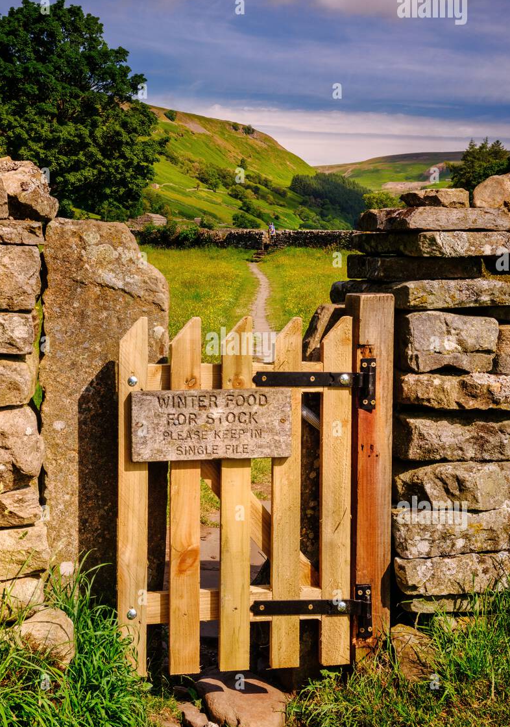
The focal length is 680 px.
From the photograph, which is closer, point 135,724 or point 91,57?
point 135,724

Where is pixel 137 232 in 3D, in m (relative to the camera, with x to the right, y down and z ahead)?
(-7.05, -7.90, 41.16)

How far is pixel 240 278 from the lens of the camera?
2533 cm

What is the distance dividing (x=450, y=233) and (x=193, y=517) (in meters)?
2.27

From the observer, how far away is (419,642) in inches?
161

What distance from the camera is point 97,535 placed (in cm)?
416

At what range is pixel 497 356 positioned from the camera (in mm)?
4287

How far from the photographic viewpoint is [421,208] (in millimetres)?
4203

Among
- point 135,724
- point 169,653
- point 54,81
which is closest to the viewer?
point 135,724

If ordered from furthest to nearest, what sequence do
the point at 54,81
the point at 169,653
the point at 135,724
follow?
1. the point at 54,81
2. the point at 169,653
3. the point at 135,724

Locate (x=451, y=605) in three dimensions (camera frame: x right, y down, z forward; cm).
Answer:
(121, 150, 423)

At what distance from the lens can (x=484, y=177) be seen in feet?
142

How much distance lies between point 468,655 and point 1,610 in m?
2.60

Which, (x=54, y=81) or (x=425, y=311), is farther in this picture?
(x=54, y=81)

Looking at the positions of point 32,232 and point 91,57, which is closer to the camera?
point 32,232

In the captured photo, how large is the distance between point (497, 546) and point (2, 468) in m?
3.00

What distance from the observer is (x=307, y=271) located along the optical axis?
26.8 m

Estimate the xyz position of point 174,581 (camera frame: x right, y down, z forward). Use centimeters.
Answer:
(-46, 124, 387)

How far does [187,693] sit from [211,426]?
6.05 feet

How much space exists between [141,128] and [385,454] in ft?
128

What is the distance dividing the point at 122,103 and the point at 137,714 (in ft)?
139

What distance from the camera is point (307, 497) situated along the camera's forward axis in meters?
4.35

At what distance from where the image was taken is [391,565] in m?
4.24
